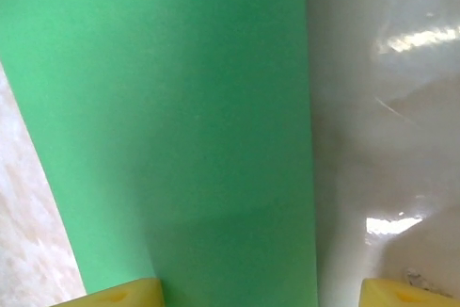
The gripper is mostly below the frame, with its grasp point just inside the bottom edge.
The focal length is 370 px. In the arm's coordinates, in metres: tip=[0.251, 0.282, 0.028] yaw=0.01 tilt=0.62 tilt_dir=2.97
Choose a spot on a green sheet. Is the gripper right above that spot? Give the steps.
Green sheet: pixel (150, 42)
Going straight down, the gripper lands at: (262, 295)
Error right in the image ≈ -0.016 m
Error up in the image ≈ 0.061 m
Image right, in the arm's axes = (cos(yaw), sin(yaw)) = (cos(0.01), sin(0.01)) = (1.000, 0.010)
Image up, in the arm's axes = (-sin(yaw), cos(yaw)) = (-0.010, 1.000)
Move = error right × image right + error up × image up = -0.016 × (1.000, 0.010) + 0.061 × (-0.010, 1.000) = (-0.017, 0.061) m
Target = tip + move = (0.251, 0.282) + (-0.017, 0.061) = (0.234, 0.343) m
Length of the move = √((-0.017)² + 0.061²) = 0.063 m
Lined up (within 0.02 m)? 0.063 ≥ 0.02, so no
